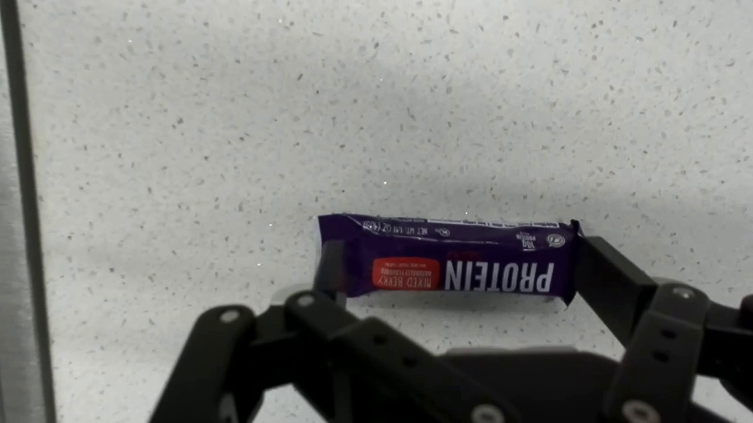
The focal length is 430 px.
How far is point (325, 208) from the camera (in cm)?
23.1
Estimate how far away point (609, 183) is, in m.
0.23
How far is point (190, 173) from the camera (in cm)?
22.4
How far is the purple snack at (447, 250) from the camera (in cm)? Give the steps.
Actual span ≈ 3.7 cm
Opposite edges: (446, 290), (448, 220)
Span in the image = sqrt((448 - 446)^2 + (290 - 220)^2) = 70 px
Distance = focal length * actual span / span in the image = 430 * 3.7 / 70 = 22.7 cm
